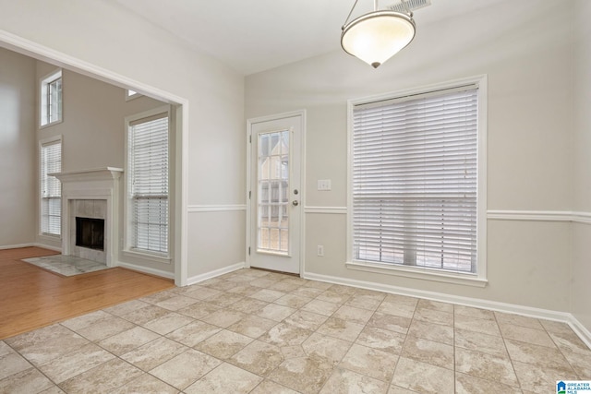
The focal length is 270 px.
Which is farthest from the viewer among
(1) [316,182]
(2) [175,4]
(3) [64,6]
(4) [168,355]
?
(1) [316,182]

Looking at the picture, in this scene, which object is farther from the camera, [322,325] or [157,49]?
[157,49]

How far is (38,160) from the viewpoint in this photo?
5898 millimetres

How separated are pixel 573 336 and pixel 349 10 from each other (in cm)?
341

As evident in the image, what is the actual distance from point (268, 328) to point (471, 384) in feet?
4.56

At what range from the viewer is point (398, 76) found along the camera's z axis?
3023 millimetres

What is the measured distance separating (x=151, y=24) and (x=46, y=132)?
4584 mm

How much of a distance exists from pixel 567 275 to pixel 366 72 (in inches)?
109

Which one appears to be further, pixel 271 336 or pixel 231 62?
pixel 231 62

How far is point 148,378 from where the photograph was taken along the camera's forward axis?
1592 mm

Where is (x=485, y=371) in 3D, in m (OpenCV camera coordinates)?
(1.17, 1.08, 1.68)

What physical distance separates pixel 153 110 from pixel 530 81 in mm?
4331

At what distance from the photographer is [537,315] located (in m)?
2.41

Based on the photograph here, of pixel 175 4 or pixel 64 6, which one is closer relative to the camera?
pixel 64 6

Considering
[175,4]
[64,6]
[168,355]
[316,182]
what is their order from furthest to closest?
[316,182]
[175,4]
[64,6]
[168,355]

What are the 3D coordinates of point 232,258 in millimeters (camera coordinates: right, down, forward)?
(-924, 904, 3955)

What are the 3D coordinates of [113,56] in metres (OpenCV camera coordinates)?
(-1.74, -1.34, 2.58)

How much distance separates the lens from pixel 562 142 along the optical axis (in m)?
2.33

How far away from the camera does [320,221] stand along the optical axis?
3.51m

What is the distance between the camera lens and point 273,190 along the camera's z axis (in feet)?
12.7

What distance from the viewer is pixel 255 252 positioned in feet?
13.3

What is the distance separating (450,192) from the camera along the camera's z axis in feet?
9.14

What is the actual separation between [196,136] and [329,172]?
1.76 meters
